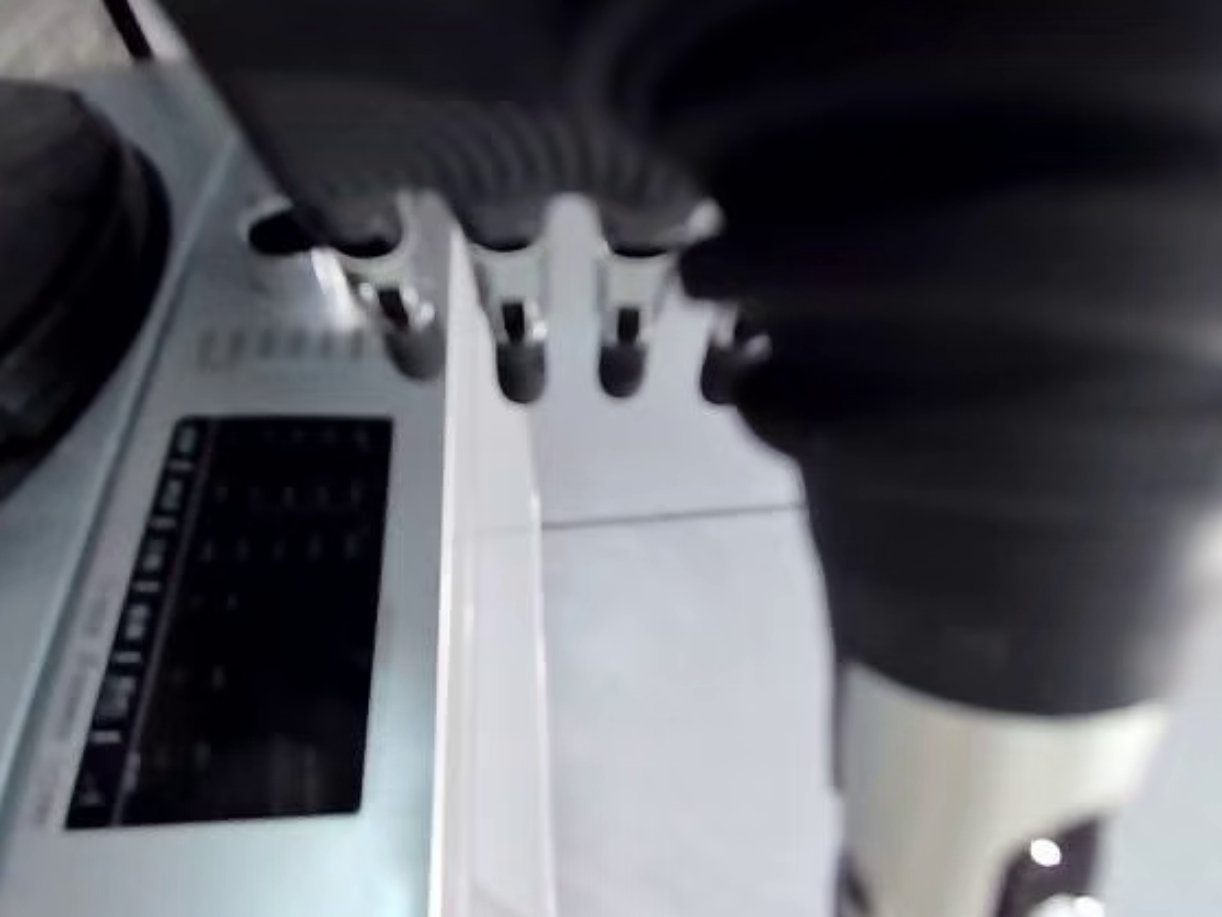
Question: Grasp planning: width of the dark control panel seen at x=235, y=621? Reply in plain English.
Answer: Just about 8.9cm.

